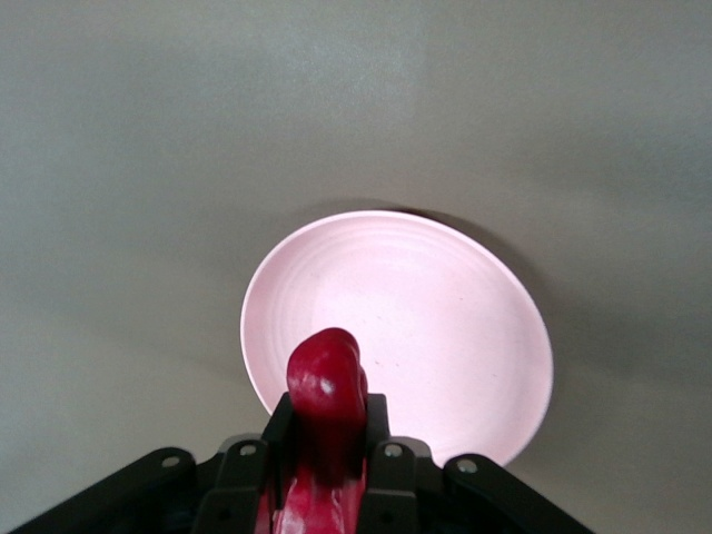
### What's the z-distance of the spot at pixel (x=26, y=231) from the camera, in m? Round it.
Roughly 0.36 metres.

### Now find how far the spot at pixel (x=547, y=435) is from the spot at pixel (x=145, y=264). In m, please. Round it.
Roughly 0.32 metres.

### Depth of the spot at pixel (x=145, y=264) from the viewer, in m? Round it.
Roughly 0.34 metres.

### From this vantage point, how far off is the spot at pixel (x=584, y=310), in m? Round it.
Roughly 0.25 metres.

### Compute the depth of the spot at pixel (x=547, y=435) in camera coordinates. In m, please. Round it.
Roughly 0.28 metres.

